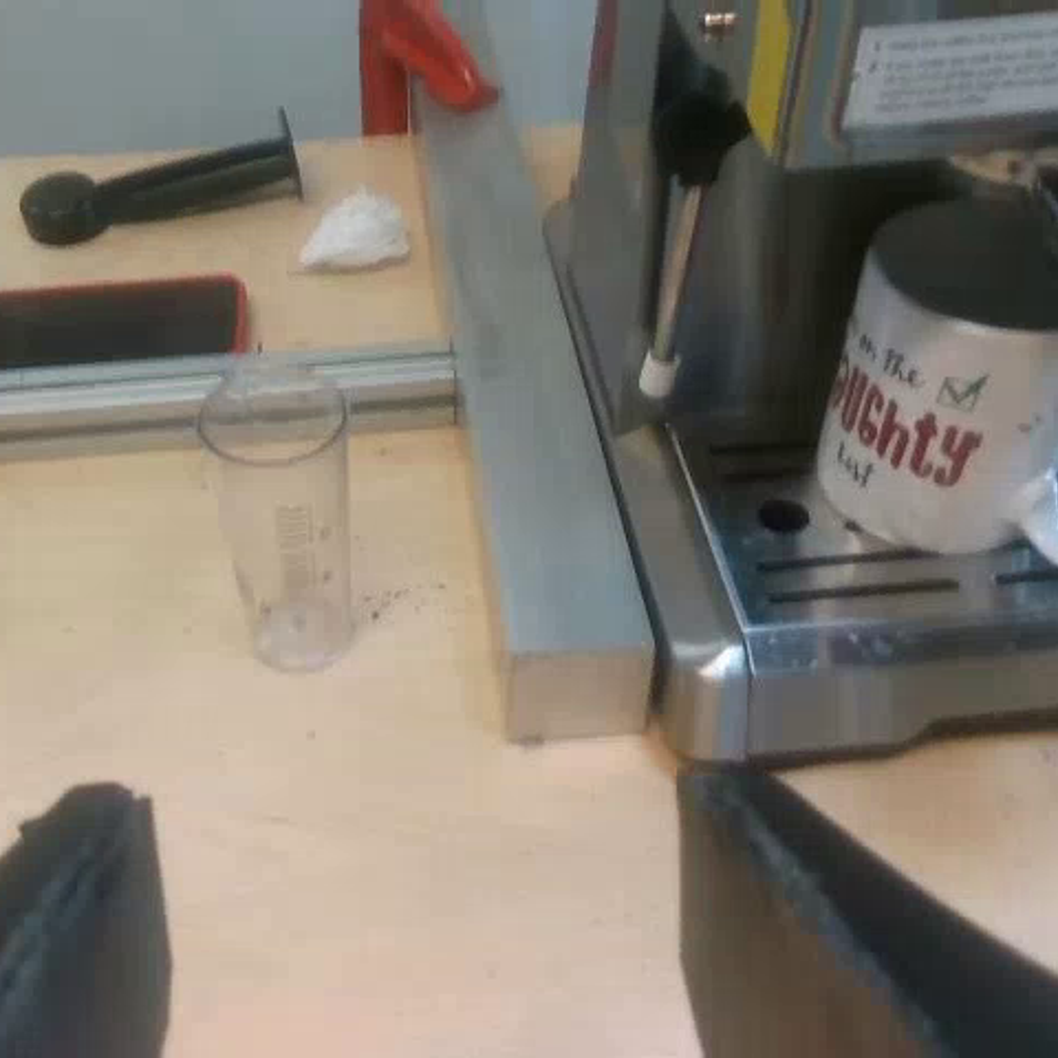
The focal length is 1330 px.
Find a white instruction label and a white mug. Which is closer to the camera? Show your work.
White instruction label: pixel (964, 67), depth: about 32.1 cm
White mug: pixel (944, 417), depth: about 42.9 cm
Comparison: 32.1 < 42.9
Answer: white instruction label
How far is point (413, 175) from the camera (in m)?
0.762
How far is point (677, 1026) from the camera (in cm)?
40.6
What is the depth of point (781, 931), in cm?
9.3
